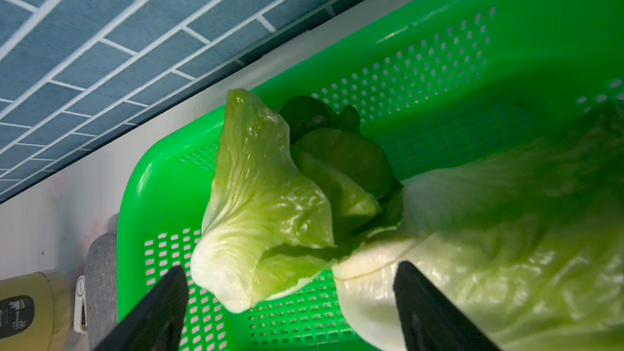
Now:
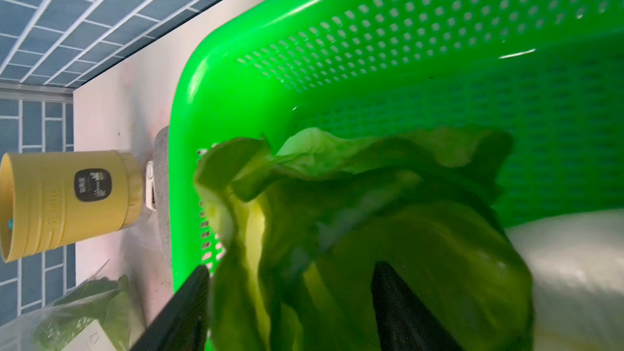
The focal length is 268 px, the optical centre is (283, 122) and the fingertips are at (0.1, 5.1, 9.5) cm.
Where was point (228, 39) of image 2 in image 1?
[171, 145]
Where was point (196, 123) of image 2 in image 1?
[142, 217]
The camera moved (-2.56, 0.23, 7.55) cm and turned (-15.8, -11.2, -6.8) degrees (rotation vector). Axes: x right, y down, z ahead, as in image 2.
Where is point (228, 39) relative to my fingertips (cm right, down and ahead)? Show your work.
Match in image 1: (171, 145)
Lens distortion: small, but non-square pixels can throw off triangulation
Depth: about 16.3 cm
Right of the camera: about -3.4 cm
Down from the camera: about -4.7 cm
From the fingertips = (right, down, depth) - fingertips = (-3.4, -4.7, 16.3) - (0.1, 5.1, 9.5) = (-3.5, -9.8, 6.8) cm
Between the fingers? no
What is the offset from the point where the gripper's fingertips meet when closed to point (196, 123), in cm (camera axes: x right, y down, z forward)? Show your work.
Match in image 1: (142, 217)
Lens distortion: small
With the camera's turn undone = (142, 217) rotated by (15.8, 11.2, 6.8) degrees = (204, 123)
Disparity in x = 204 - 196 = 8 px, too small to triangulate
Depth: about 19.0 cm
Right of the camera = (x - centre x) * depth / focal length = (196 - 283) * 19.0 / 268 = -6.2 cm
Down from the camera = (y - centre y) * depth / focal length = (123 - 122) * 19.0 / 268 = 0.1 cm
From the fingertips = (right, down, depth) - fingertips = (-6.2, 0.1, 19.0) - (0.1, 5.1, 9.5) = (-6.3, -5.0, 9.5) cm
Between the fingers? no
